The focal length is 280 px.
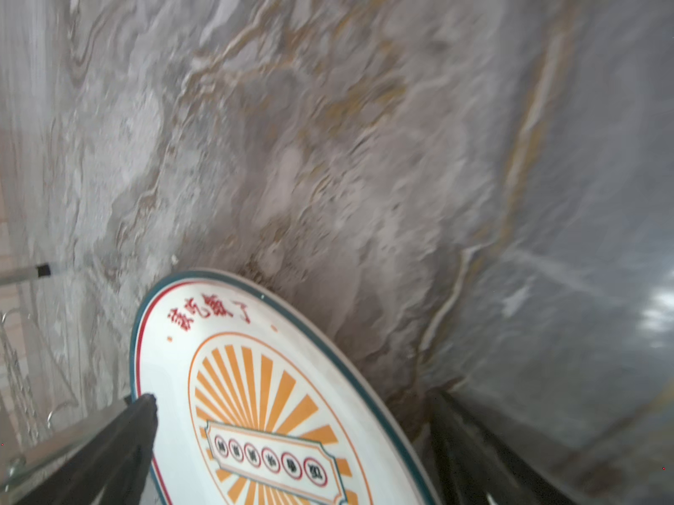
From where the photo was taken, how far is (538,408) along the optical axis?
0.296 ft

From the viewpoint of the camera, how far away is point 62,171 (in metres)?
0.23

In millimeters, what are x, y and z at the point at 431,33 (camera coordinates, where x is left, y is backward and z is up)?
(-26, -84, 58)

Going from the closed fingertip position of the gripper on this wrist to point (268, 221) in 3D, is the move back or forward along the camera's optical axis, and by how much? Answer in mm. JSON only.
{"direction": "forward", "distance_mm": 30}

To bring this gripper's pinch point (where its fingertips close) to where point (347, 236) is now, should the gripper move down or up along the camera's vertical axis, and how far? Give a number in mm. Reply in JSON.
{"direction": "up", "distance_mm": 55}

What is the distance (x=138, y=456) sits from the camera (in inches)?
2.62

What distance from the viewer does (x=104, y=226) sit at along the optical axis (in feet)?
0.67

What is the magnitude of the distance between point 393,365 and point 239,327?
0.07 meters

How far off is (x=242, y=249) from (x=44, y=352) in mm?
524

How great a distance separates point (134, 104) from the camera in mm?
156

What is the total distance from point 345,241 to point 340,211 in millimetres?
11

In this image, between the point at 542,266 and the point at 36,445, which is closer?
the point at 542,266

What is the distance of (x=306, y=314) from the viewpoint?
123 millimetres

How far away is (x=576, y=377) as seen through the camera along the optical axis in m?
0.09

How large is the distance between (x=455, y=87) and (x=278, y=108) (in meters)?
0.06

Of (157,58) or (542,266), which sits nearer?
(542,266)

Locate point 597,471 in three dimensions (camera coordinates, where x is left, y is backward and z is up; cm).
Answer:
(-6.7, -8.7, -5.4)

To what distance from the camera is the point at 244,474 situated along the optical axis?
0.15 m

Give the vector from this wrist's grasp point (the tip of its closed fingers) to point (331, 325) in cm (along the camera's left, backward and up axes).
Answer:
(-1.3, -2.5, 2.1)

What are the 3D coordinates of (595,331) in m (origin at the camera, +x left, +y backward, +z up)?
(-0.062, -0.081, -0.018)

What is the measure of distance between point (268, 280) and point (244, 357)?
0.04 meters

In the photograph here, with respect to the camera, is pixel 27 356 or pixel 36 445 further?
pixel 27 356

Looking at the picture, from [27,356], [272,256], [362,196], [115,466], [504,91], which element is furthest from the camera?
[27,356]

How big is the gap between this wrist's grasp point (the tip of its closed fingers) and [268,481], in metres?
0.08

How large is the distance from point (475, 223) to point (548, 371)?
42 millimetres

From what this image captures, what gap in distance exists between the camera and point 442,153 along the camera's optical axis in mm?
88

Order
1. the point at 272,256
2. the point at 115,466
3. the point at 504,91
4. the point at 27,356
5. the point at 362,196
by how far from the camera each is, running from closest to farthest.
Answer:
the point at 115,466
the point at 504,91
the point at 362,196
the point at 272,256
the point at 27,356
